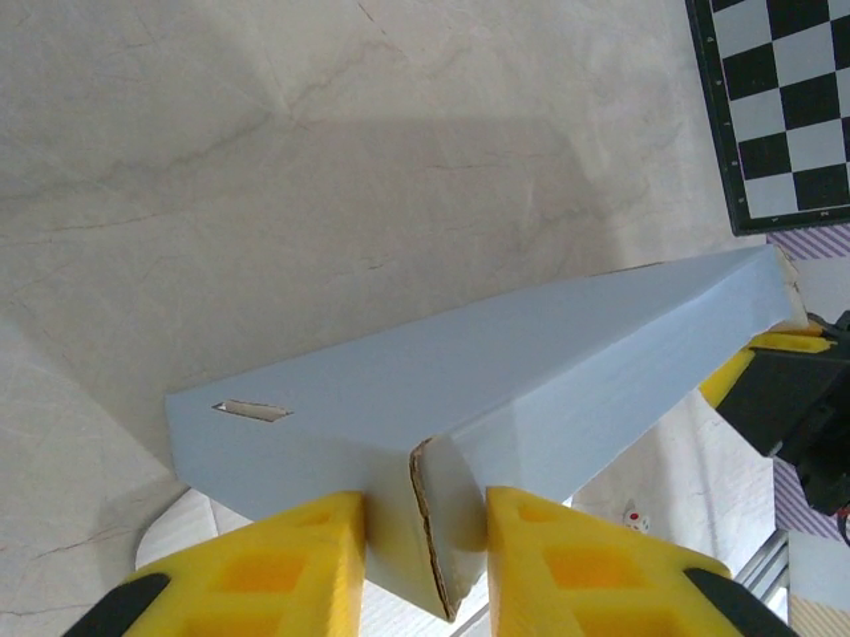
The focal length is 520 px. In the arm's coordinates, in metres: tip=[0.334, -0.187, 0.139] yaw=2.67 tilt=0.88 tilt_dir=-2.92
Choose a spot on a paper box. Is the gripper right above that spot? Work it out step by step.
Paper box: pixel (523, 388)
Spot straight below the gripper: (421, 517)
Offset right in the picture ≈ 0.026 m
Offset up in the picture ≈ 0.022 m
Picture right, in the arm's axes = (cos(yaw), sin(yaw)) = (cos(2.67), sin(2.67)) = (-0.891, 0.454)
Picture up, in the arm's axes = (-sin(yaw), cos(yaw)) = (-0.454, -0.891)
Move = offset right * picture right + offset up * picture up = 0.026 * (-0.891, 0.454) + 0.022 * (-0.454, -0.891) = (-0.033, -0.008) m
New position = tip + move = (0.334, -0.187) + (-0.033, -0.008) = (0.301, -0.195) m
Distance to move = sqrt((-0.033)^2 + (-0.008)^2) = 0.034 m
Lined up (within 0.02 m)? 0.034 >= 0.02, so no
